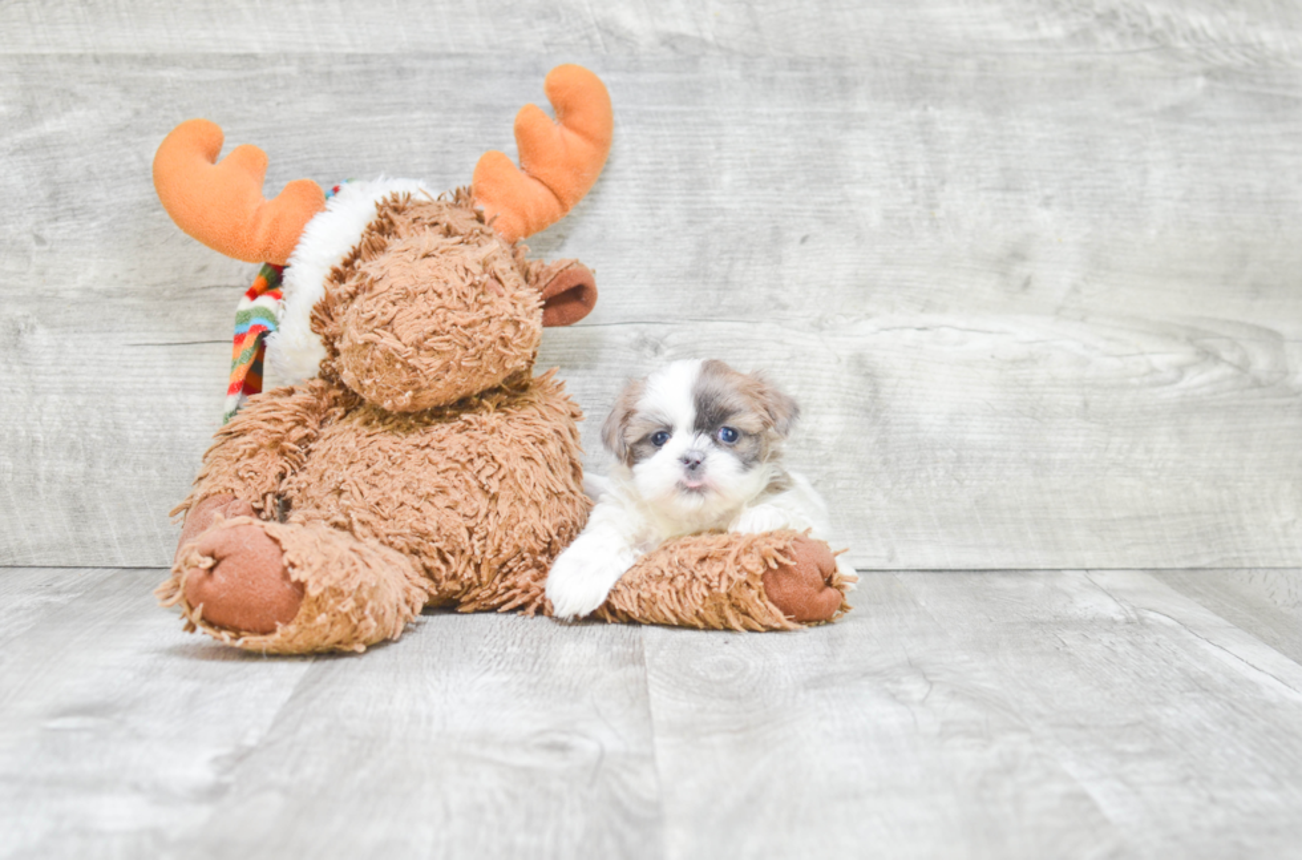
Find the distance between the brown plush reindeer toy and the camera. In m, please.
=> 0.868
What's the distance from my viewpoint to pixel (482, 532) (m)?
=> 0.847
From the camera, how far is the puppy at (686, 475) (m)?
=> 0.827
